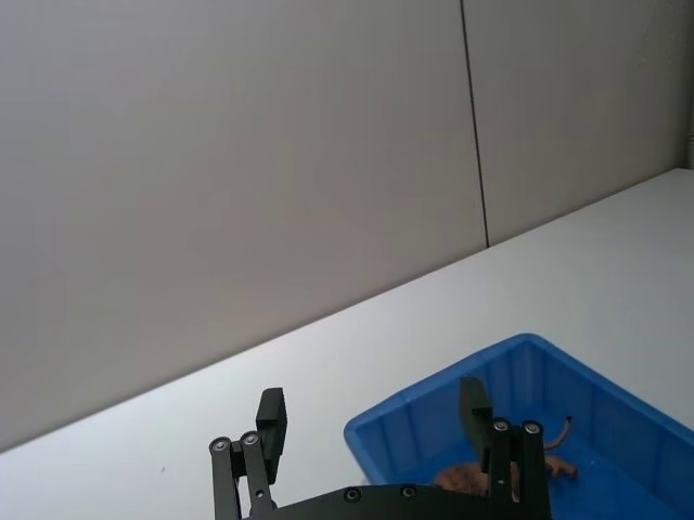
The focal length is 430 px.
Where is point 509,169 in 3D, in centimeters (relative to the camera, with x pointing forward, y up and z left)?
(63.2, 12.5, -23.8)

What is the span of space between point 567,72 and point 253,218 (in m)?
0.498

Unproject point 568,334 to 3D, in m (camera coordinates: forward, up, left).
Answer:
(0.444, -0.085, -0.230)

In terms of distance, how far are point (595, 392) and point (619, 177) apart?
22.62 inches

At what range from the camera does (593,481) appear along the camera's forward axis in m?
0.293

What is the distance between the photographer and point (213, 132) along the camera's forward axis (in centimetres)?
45.5

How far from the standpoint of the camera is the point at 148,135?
1.412 ft

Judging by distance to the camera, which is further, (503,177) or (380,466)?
(503,177)

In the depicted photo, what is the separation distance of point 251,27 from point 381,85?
16.2 cm

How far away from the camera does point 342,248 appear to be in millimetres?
560

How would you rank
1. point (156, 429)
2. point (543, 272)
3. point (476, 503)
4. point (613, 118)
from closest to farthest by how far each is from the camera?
point (476, 503)
point (156, 429)
point (543, 272)
point (613, 118)

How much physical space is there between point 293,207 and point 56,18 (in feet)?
0.928

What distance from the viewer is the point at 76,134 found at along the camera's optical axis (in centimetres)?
40.5

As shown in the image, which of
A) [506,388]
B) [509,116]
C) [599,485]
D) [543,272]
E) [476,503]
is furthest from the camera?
[509,116]

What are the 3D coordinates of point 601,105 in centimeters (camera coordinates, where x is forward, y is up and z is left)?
(66.0, 23.1, -39.3)

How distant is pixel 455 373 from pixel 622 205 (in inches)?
21.56

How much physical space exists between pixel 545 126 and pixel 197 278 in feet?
1.758

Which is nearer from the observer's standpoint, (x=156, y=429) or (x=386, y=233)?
(x=156, y=429)

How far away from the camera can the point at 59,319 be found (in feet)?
1.456

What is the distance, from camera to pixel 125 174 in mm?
431

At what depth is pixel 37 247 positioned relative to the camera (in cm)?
41.7

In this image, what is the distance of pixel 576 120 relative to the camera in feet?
2.137

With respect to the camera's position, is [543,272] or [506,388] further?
[543,272]
